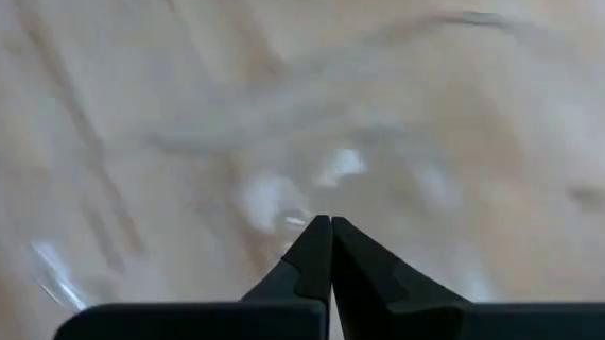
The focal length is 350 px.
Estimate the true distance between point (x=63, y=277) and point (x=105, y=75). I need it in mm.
136
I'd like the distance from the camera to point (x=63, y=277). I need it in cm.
22.1
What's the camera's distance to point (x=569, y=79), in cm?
18.5
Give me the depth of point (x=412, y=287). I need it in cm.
6.3
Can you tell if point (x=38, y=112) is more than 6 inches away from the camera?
Yes.
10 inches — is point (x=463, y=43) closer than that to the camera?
Yes.
